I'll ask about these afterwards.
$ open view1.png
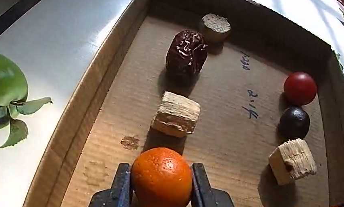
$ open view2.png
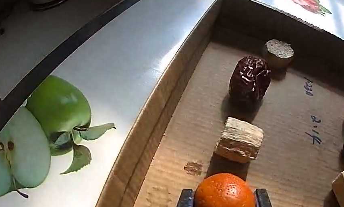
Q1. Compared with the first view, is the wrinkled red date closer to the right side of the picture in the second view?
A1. Yes.

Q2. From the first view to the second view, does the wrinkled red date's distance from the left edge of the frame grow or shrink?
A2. Grow.

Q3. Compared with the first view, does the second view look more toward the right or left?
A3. Left.

